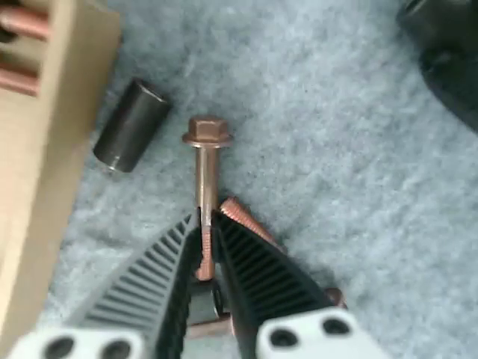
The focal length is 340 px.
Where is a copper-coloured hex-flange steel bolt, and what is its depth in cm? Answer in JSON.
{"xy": [208, 134], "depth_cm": 13.2}
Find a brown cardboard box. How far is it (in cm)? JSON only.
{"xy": [45, 129], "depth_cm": 10.6}
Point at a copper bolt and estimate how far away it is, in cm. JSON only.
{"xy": [16, 81], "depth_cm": 13.7}
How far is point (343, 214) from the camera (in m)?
0.16
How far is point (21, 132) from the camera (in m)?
0.15
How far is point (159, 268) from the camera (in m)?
0.10
